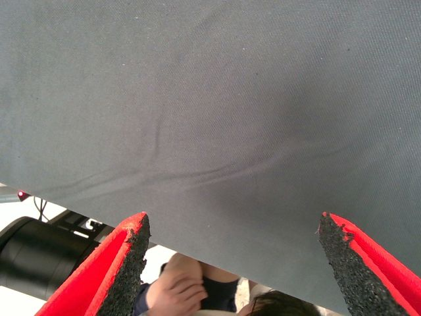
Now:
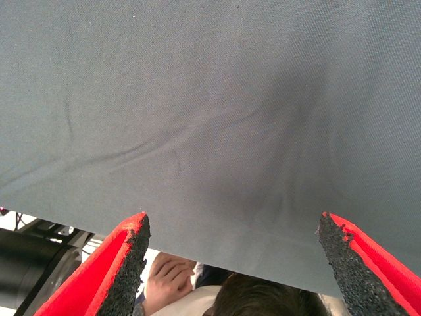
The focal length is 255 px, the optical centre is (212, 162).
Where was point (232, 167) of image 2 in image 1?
[308, 196]
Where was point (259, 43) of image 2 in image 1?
[361, 84]
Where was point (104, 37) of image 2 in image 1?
[211, 64]
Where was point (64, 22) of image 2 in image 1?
[174, 47]
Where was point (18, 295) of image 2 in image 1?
[49, 287]
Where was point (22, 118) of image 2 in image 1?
[113, 131]
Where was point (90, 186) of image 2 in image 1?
[164, 200]
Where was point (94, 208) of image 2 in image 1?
[163, 221]
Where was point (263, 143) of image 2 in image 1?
[344, 177]
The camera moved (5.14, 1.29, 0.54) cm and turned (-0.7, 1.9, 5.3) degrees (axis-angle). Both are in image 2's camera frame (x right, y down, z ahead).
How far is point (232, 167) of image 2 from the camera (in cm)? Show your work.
Match in image 1: (308, 196)
Lens distortion: small
Without the rotation = (308, 196) rotated by (0.7, -1.9, -5.3) degrees = (301, 184)
Parallax in x = 301 - 232 = 69 px
Pixels from centre = 301 - 212 = 89 px
Depth = (focal length * move right - pixels from centre * move ahead) / parallax = (255 * 5.14 - 89 * 0.54) / 69 = (1310.7 - 48.06) / 69 = 1262.64 / 69 = 18.3 cm
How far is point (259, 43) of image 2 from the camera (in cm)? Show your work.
Match in image 1: (361, 84)
Lens distortion: small
Without the rotation = (361, 84) rotated by (0.7, -1.9, -5.3) degrees = (343, 69)
Parallax in x = 343 - 259 = 84 px
Pixels from centre = 343 - 212 = 131 px
Depth = (focal length * move right - pixels from centre * move ahead) / parallax = (255 * 5.14 - 131 * 0.54) / 84 = (1310.7 - 70.74) / 84 = 1239.96 / 84 = 14.8 cm
